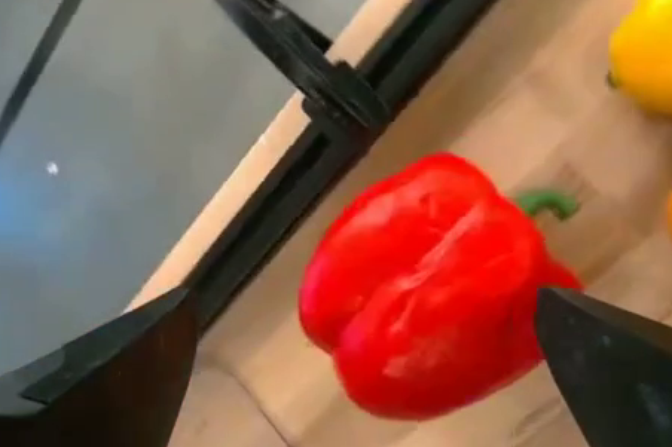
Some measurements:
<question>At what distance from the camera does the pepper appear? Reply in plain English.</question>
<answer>It's about 0.133 m away.</answer>
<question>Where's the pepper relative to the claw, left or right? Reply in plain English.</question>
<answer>Right!</answer>
